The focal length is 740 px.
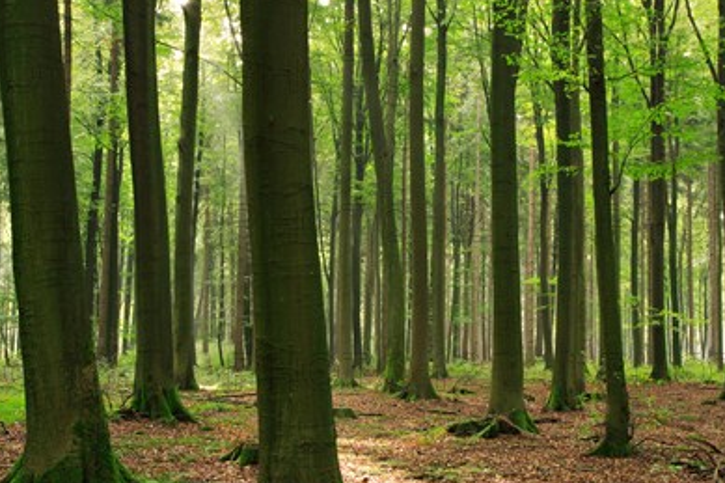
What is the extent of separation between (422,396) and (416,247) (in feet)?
10.5

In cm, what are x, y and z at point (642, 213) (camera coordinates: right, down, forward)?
(1475, -148, 3842)

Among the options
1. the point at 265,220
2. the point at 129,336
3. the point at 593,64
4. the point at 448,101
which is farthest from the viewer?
the point at 129,336

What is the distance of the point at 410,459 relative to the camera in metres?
9.10

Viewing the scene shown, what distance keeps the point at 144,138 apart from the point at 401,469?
630 cm

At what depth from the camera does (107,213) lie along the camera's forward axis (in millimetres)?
23104

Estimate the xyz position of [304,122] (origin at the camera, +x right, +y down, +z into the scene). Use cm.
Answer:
(-39, -82, 522)

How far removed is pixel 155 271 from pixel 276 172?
7052mm

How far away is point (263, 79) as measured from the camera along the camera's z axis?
203 inches

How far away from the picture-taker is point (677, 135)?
50.6ft

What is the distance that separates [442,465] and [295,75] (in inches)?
213

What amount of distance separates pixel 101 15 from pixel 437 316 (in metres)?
10.5

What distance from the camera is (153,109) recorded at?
1250 centimetres

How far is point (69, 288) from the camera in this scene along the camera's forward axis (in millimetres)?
6234

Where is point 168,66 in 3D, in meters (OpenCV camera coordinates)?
(-7.99, -7.23, 31.73)

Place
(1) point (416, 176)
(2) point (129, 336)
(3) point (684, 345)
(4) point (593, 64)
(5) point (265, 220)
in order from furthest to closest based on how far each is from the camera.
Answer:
(3) point (684, 345) > (2) point (129, 336) > (1) point (416, 176) > (4) point (593, 64) > (5) point (265, 220)

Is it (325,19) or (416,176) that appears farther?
(325,19)

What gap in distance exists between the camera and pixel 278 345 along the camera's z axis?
508cm

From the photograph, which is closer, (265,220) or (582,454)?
(265,220)

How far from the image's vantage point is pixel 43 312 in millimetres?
6131

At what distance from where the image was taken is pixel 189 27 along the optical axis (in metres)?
14.4

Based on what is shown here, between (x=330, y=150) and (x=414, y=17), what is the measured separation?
17.6 m

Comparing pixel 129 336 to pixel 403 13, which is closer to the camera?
pixel 403 13
